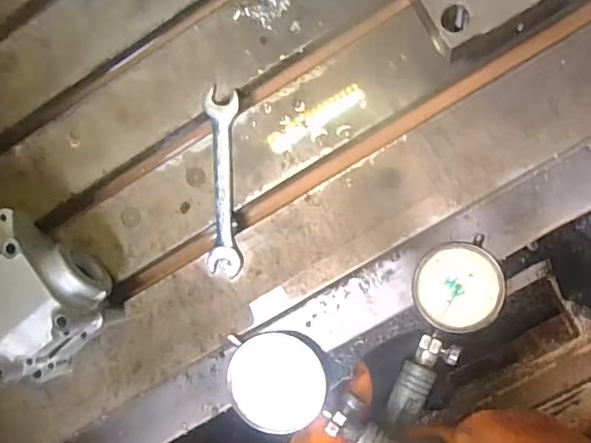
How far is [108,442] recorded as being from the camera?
26.47 inches

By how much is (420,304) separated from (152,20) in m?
0.412

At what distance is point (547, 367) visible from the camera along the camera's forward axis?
0.954 m

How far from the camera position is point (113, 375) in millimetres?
582

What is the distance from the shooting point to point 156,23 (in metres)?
0.586

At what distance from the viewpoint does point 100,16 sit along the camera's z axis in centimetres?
59.1

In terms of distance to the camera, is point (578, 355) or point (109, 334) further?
point (578, 355)

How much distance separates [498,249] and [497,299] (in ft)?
0.860

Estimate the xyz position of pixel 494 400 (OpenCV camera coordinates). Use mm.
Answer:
(366, 329, 967)

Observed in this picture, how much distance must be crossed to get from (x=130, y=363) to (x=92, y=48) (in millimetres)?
319

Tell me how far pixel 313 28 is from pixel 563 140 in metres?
0.254

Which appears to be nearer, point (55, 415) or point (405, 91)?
point (405, 91)

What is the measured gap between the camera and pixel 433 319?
0.334m

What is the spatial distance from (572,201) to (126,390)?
49.6 cm

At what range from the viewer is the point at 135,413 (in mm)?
668

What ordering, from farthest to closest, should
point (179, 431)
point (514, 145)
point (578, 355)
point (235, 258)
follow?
point (578, 355) > point (179, 431) > point (235, 258) > point (514, 145)

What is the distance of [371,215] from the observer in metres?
0.527

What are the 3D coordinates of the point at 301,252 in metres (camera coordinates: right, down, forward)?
(0.008, 0.032, 0.539)

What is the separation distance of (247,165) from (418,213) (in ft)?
0.560

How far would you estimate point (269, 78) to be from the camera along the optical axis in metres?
0.558

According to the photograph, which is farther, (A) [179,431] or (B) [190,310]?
(A) [179,431]

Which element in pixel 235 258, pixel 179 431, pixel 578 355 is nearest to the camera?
pixel 235 258

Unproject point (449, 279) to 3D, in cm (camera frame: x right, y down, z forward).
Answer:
(9.6, 3.7, 33.4)
